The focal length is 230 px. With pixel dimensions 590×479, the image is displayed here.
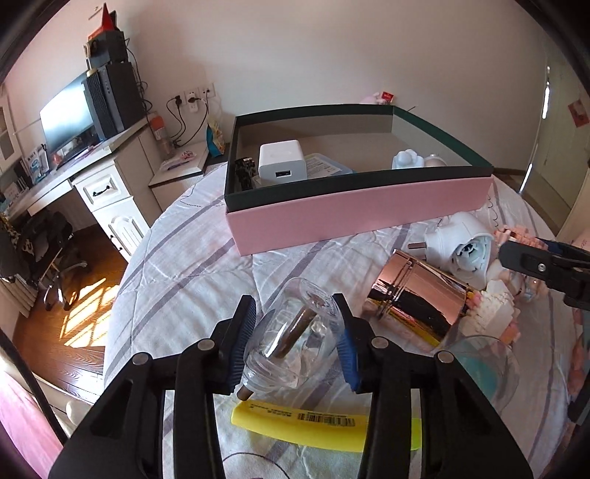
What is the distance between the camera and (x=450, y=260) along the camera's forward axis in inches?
5.31

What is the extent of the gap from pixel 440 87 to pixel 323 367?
72.36 inches

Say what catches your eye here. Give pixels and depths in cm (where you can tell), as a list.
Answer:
- clear plastic bottle (291,343)
- striped quilt (176,258): 18.5 cm
- white charger block (282,165): 17.6 cm
- yellow highlighter (313,424): 7.1 cm
- rose-gold cylinder (416,310): 10.5 cm
- pink box (354,213): 17.6 cm

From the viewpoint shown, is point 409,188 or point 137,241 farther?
point 137,241

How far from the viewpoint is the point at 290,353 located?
0.286 feet

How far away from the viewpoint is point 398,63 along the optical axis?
0.96 meters

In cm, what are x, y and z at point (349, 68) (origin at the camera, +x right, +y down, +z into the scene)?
(33.8, -100.2, 99.1)

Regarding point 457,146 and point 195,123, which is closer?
point 457,146

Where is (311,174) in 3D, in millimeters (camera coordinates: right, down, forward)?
(19, -62, 198)

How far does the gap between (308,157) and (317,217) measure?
0.09m

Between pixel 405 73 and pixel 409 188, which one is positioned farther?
pixel 405 73

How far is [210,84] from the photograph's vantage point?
95.7 cm

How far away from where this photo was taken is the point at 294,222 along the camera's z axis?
0.563 feet

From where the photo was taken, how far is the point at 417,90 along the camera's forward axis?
3.561 ft

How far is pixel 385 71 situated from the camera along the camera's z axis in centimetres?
100.3

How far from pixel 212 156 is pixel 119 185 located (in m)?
0.51

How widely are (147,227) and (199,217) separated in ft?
2.99

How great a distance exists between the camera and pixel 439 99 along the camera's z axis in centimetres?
112.4
